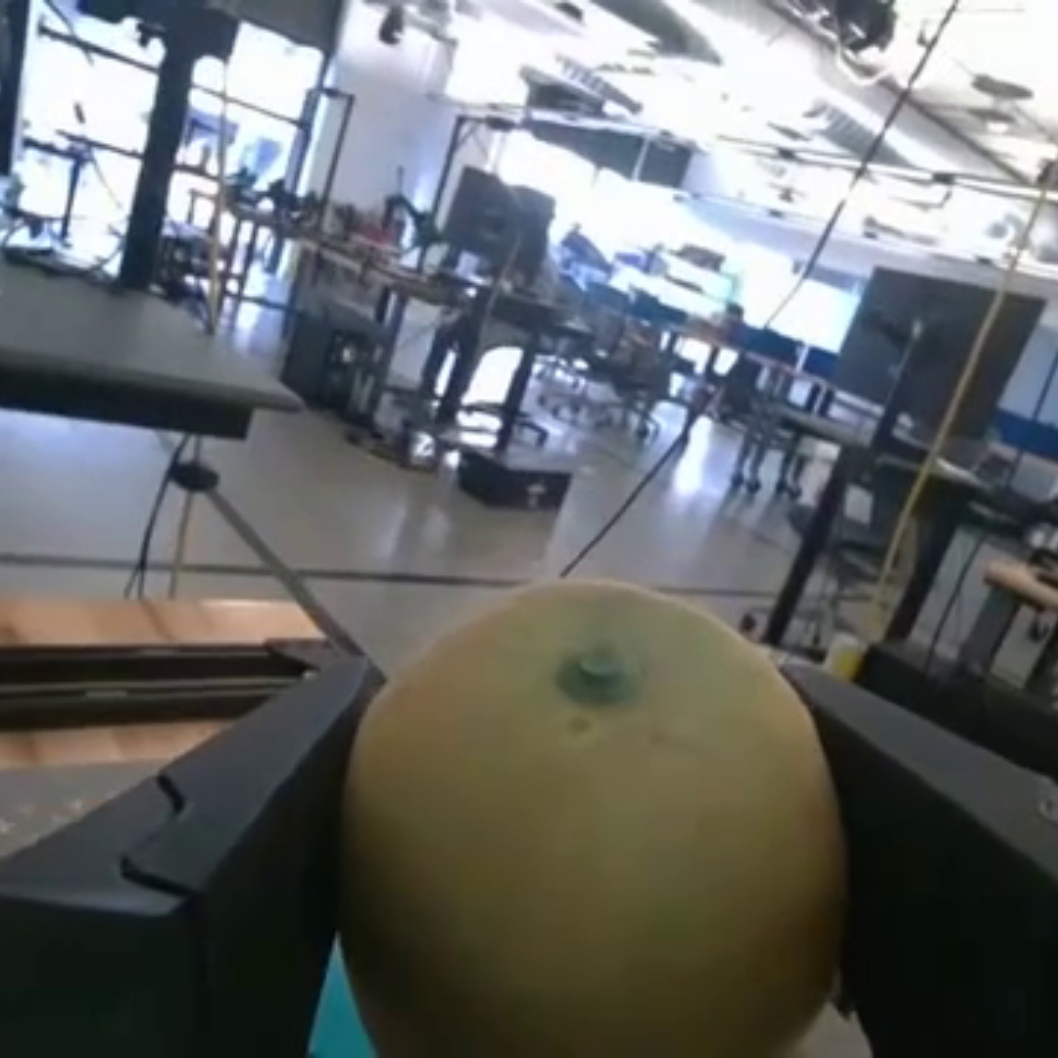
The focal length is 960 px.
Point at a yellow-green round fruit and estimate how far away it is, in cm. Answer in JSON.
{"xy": [592, 809], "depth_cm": 7.7}
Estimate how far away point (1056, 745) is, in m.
2.09
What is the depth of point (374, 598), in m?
3.17
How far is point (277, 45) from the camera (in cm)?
484.8
